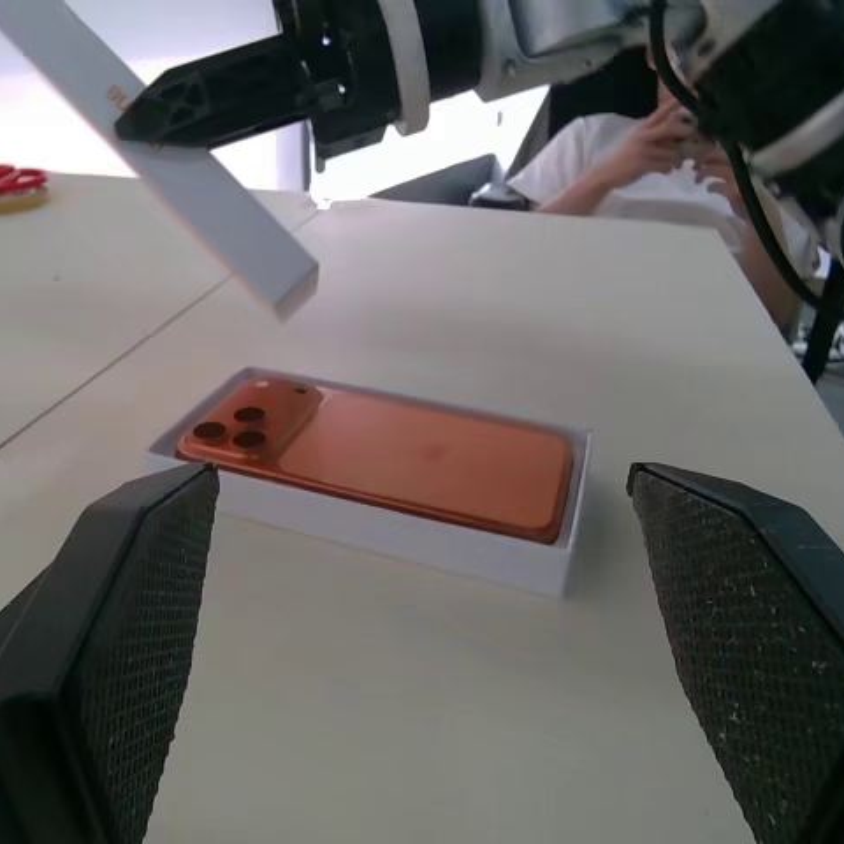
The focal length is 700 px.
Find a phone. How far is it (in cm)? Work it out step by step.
Position in the image: (456, 466)
Edge pixels: (203, 416), (568, 490)
Apparent size = √((568 − 203)² + (490 − 416)²) = 372 px
Actual size ≈ 16.0 cm
Depth = focal length × actual size ÷ apparent size = 700 × 16.0 ÷ 372 = 30.1 cm
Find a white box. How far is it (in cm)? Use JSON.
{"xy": [530, 567], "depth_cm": 24.8}
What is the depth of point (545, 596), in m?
0.25
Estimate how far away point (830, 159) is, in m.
0.25
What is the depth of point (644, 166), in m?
0.90
